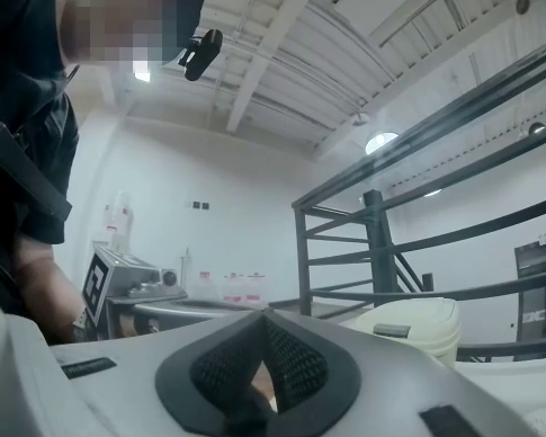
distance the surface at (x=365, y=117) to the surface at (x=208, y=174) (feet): 8
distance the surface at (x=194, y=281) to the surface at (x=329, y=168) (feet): 12
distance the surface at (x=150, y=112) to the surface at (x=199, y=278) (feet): 9
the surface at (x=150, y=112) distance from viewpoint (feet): 7
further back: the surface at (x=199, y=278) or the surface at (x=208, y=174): surface at (x=208, y=174)
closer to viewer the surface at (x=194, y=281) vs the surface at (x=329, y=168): surface at (x=194, y=281)
